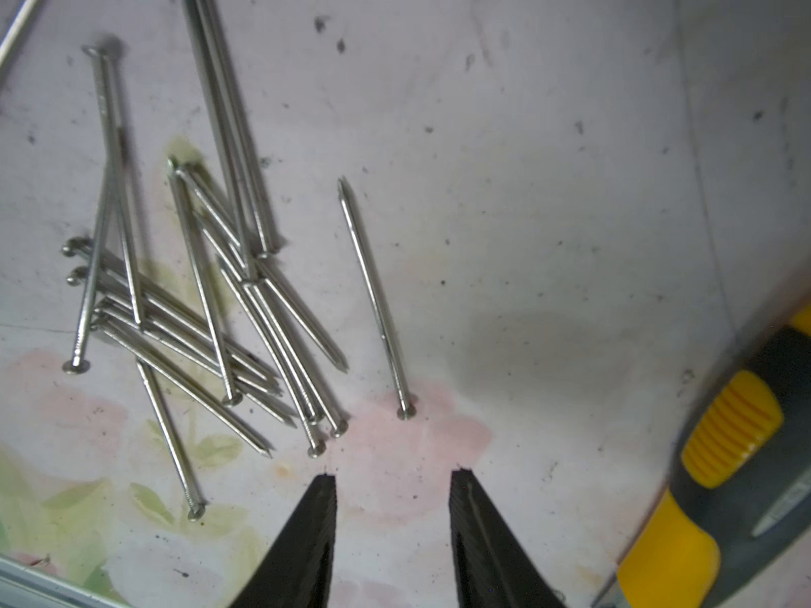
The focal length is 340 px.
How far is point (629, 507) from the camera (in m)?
0.129
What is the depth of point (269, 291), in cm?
10.9
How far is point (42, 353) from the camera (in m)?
0.126
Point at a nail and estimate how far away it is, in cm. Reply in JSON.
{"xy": [345, 195], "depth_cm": 9.6}
